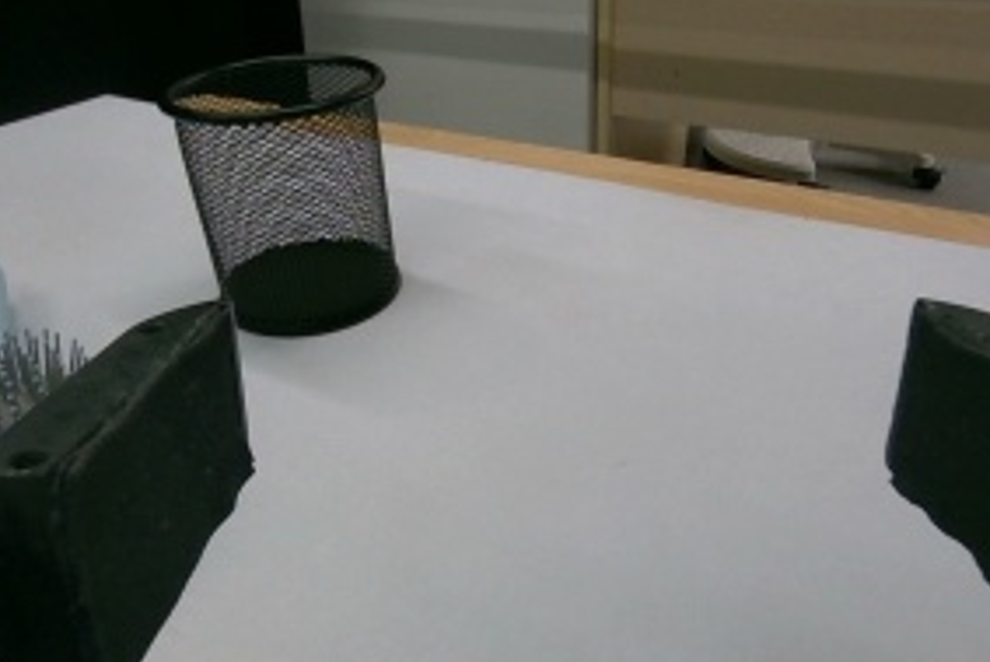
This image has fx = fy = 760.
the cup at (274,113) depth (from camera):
27 cm
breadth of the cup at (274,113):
7 cm
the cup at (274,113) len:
13 cm
